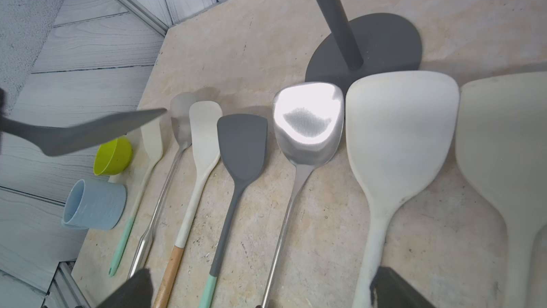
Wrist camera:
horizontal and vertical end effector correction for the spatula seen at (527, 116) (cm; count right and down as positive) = 19, -3
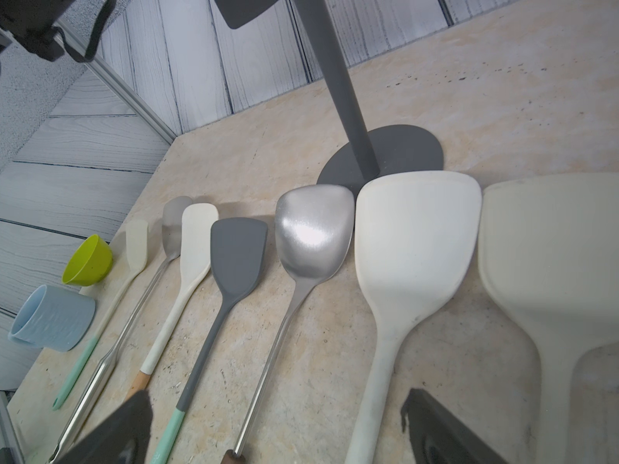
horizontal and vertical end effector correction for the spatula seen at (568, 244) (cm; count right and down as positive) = 17, -2
